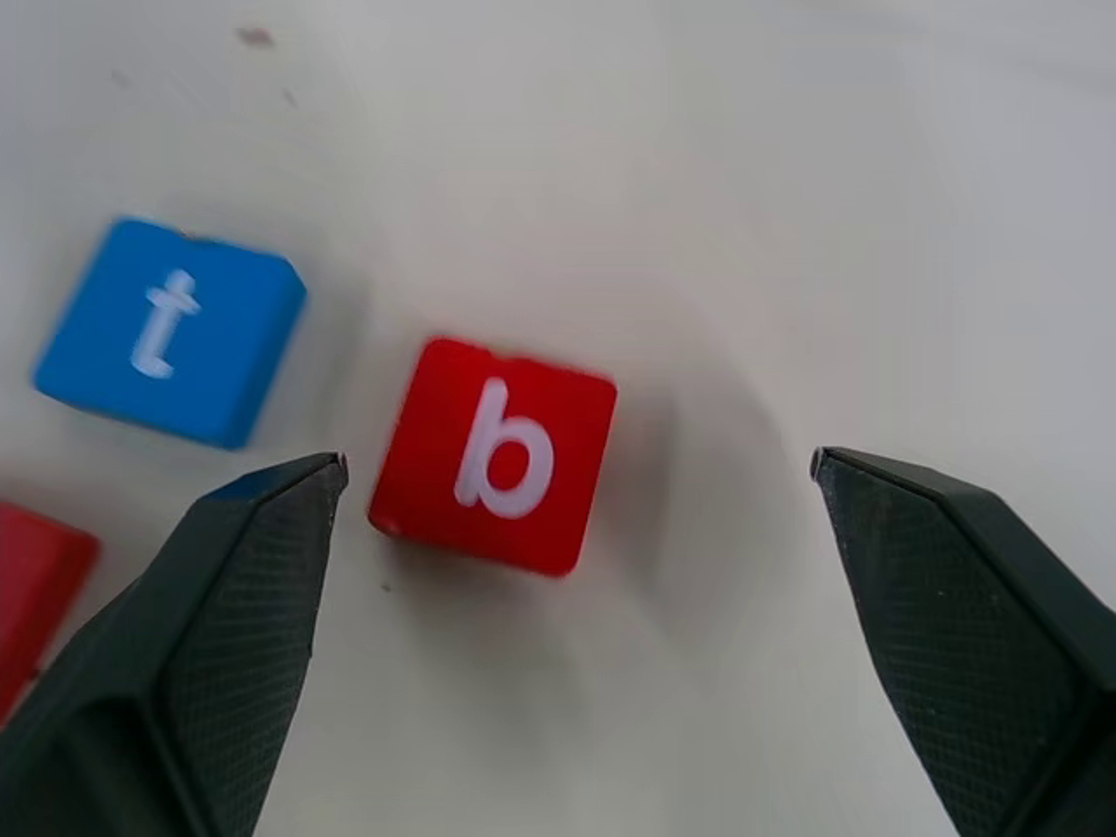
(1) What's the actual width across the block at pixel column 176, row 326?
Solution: about 3.4cm
